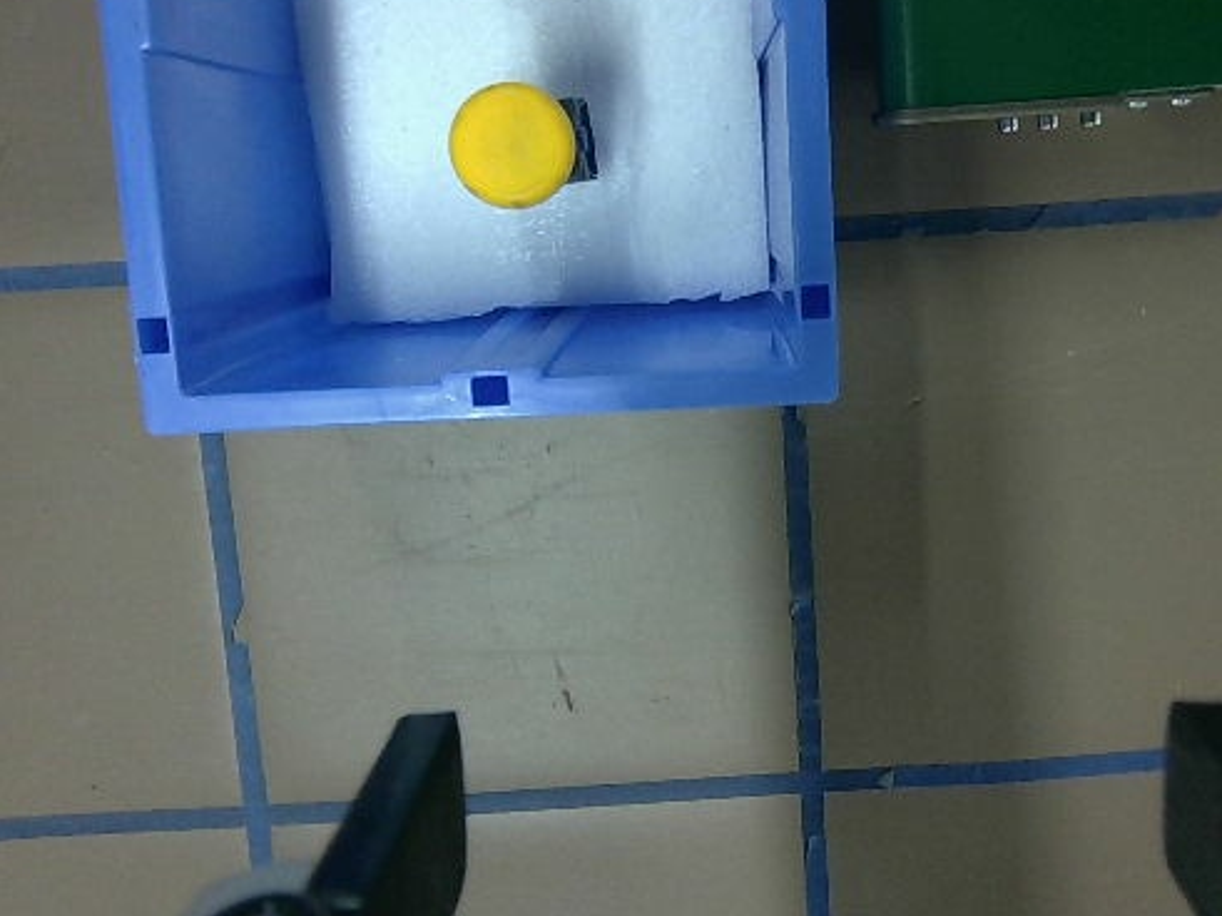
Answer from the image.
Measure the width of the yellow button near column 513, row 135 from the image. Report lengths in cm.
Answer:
approx. 3.8cm
